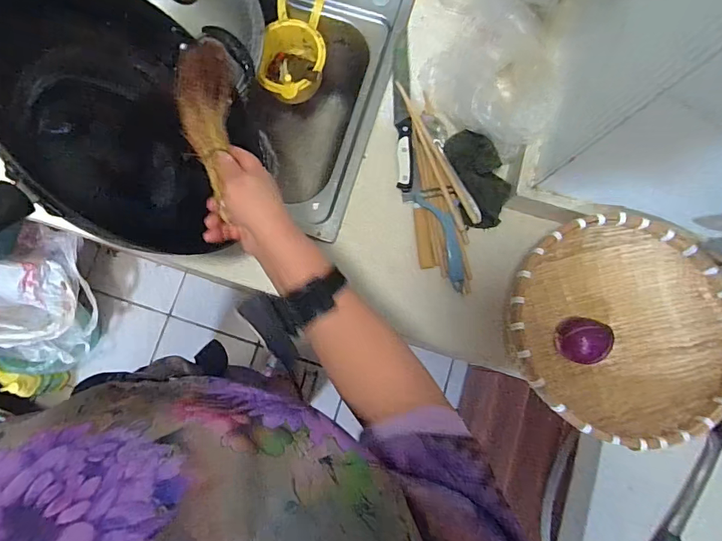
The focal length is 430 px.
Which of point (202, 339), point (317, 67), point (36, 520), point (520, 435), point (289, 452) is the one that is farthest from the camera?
point (202, 339)

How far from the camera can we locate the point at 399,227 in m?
0.622

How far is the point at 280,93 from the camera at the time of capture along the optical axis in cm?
69.1

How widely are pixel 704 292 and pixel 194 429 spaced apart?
0.622m

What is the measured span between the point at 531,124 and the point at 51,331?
112.4cm

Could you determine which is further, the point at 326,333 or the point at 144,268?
the point at 144,268

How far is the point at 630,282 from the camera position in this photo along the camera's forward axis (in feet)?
2.020

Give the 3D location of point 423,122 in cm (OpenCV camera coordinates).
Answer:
(8.9, -22.0, 64.9)

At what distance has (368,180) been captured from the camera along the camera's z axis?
0.629m

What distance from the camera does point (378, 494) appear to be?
26.0 cm

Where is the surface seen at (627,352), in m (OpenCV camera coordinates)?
(0.351, 0.109, 0.615)

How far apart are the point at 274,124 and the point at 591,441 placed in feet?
2.412

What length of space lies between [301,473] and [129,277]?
1.298m

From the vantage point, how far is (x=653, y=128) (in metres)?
0.478

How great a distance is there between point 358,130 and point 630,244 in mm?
396

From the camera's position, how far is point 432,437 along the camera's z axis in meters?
0.332

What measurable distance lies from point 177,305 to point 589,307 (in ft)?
3.777

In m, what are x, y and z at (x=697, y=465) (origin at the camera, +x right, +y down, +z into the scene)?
(0.420, 0.245, 0.590)

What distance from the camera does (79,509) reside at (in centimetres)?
20.0

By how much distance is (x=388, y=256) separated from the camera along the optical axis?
619 millimetres

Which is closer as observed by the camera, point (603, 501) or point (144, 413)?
point (144, 413)

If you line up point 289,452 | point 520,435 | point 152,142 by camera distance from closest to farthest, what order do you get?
1. point 289,452
2. point 152,142
3. point 520,435

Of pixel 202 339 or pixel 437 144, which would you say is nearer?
pixel 437 144
